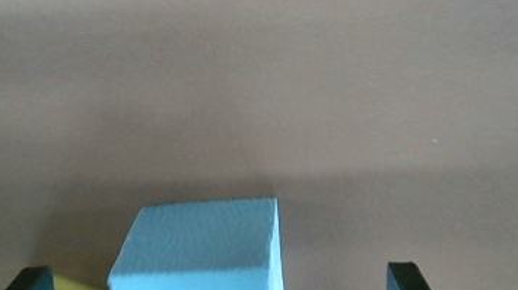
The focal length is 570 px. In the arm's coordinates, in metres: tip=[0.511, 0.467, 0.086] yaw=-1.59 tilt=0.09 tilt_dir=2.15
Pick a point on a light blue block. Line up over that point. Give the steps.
Light blue block: at (194, 279)
Going straight down, the gripper lands at: (247, 173)
Error right in the picture ≈ -0.013 m
Error up in the picture ≈ -0.016 m
Picture right, in the arm's axes = (cos(yaw), sin(yaw)) = (cos(-1.59), sin(-1.59)) = (-0.019, -1.000)
Picture up, in the arm's axes = (-sin(yaw), cos(yaw)) = (1.000, -0.019)
Move = error right × picture right + error up × picture up = -0.013 × (-0.019, -1.000) + (-0.016) × (1.000, -0.019) = (-0.016, 0.013) m
Target = tip + move = (0.511, 0.467) + (-0.016, 0.013) = (0.495, 0.480) m
Length of the move = √((-0.016)² + 0.013²) = 0.021 m
Lined up before moving (within 0.02 m)? 0.021 ≥ 0.02, so no
